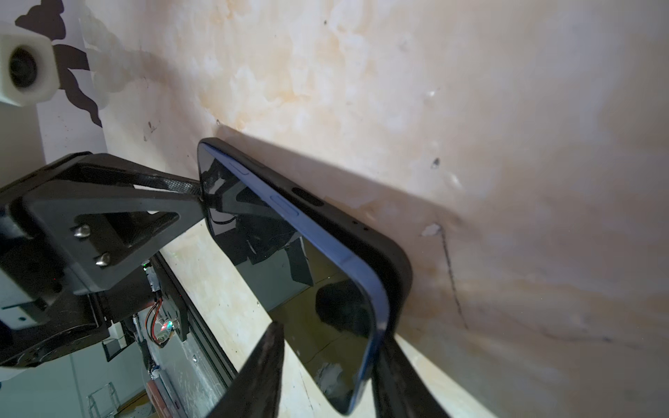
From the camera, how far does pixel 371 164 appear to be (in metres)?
0.088

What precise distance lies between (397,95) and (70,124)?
2.135 feet

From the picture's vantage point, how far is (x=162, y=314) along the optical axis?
37.7cm

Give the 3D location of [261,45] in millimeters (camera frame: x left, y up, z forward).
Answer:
(30, 68, 112)

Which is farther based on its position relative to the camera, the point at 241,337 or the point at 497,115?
the point at 241,337

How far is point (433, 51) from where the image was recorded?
6.7cm

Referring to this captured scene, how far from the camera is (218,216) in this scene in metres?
0.152

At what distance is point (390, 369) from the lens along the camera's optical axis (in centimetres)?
6.8

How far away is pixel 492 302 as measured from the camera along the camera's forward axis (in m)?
0.071

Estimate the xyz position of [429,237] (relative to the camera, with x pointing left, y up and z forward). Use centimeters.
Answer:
(-3.6, -1.2, 7.9)

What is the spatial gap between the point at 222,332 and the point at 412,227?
0.244 meters

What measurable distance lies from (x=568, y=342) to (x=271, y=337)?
86 mm

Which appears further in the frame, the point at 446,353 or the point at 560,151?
the point at 446,353

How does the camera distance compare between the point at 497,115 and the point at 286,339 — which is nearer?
the point at 497,115

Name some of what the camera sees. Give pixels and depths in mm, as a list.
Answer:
- phone case (384,246): 85 mm

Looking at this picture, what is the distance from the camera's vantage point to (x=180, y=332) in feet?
1.055

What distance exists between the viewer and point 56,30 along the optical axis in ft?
1.299

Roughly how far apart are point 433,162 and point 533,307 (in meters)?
0.046
